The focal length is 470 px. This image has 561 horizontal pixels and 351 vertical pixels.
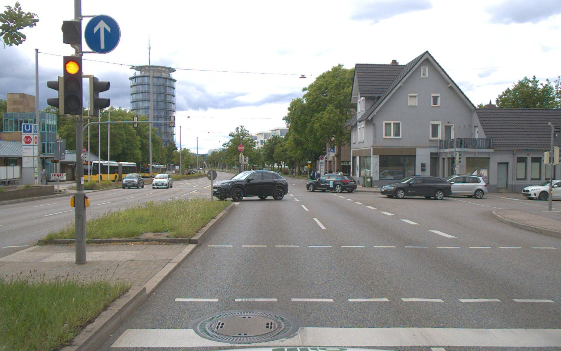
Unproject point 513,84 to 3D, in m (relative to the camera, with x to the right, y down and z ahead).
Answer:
(25.38, -9.37, 52.37)

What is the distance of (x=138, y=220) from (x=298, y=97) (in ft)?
167

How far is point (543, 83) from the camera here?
49345 mm

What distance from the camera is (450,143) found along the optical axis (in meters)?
41.5

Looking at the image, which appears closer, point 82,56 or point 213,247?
point 82,56

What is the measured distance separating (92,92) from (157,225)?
4533 millimetres

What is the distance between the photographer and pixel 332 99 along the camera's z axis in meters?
59.9

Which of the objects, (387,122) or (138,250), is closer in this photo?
(138,250)

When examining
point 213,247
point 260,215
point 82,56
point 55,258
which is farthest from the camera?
point 260,215

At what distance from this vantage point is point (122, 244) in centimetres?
961

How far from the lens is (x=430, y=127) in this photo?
44.0m

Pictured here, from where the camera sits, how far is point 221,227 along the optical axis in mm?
12891

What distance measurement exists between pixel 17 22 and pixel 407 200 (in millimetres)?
26321

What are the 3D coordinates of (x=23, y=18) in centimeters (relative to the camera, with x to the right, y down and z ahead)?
(-200, -112, 360)

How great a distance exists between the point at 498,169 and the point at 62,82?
129 ft

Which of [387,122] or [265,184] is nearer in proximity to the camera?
[265,184]

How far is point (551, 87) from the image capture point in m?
48.8

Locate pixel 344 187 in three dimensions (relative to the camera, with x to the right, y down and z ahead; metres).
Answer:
(4.54, 1.09, 36.18)

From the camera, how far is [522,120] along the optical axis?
42611 mm

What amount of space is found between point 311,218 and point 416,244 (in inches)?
226

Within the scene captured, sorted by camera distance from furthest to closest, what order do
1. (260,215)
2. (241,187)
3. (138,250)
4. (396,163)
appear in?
(396,163), (241,187), (260,215), (138,250)

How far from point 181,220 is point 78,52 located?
4.82 m

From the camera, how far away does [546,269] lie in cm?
783
